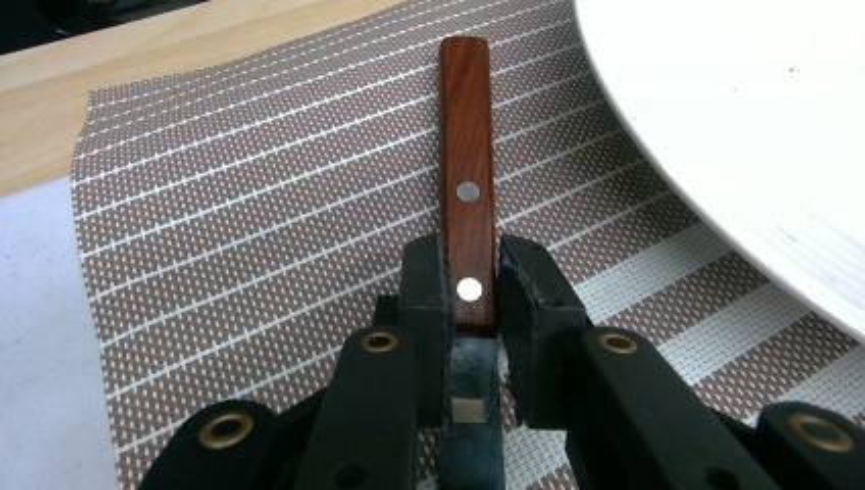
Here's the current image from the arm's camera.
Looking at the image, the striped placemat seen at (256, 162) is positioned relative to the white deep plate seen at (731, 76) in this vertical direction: down.
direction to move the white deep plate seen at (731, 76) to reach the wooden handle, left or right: left
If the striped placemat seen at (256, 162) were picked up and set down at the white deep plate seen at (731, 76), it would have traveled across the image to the right.
